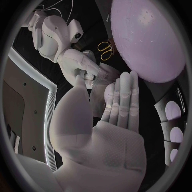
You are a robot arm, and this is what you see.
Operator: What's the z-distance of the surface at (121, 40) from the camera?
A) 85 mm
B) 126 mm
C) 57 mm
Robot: C)
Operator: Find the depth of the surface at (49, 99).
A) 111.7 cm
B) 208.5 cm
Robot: A)
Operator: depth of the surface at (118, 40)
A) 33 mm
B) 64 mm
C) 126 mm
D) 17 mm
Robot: B)
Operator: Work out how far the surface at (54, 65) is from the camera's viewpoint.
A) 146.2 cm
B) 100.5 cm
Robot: B)
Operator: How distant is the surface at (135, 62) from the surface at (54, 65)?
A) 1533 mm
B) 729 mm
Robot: A)
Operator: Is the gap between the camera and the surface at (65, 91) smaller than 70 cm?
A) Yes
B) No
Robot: B)
